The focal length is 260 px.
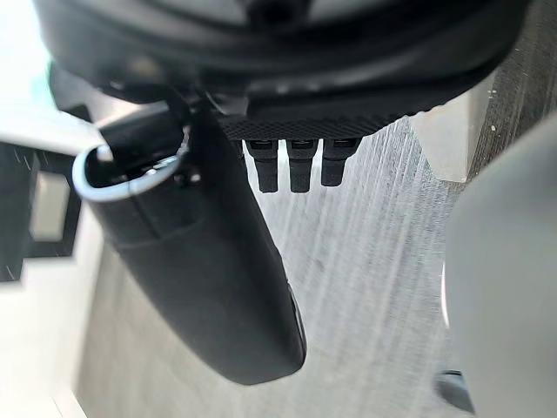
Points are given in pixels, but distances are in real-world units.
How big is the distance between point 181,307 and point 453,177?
2.137ft

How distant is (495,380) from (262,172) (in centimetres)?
19.2

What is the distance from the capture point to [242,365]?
7.5 cm

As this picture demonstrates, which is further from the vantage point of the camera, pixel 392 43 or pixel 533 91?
pixel 533 91

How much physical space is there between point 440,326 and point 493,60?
0.704 metres

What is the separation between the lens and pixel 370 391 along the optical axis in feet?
2.232

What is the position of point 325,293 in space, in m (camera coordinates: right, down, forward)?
(0.128, 0.236, 0.772)

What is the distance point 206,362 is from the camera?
0.239 ft

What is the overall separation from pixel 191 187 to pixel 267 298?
36 mm

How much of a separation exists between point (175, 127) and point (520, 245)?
7.46 inches

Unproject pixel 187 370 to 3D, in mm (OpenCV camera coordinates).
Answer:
(-389, 645, 1076)

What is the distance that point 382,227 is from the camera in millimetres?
693

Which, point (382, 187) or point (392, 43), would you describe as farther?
point (382, 187)

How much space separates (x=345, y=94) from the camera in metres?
0.054

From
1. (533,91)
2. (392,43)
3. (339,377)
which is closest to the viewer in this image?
(392,43)

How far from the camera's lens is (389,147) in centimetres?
69.6

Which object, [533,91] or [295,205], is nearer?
[533,91]

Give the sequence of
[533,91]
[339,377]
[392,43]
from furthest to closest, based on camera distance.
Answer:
[339,377] → [533,91] → [392,43]

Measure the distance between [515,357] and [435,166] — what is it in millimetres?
451

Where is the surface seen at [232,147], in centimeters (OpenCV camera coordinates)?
(-1.2, -1.5, 6.1)

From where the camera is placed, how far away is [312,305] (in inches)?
31.24

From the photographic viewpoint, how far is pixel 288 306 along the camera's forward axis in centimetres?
8.0

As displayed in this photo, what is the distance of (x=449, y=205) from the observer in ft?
1.997
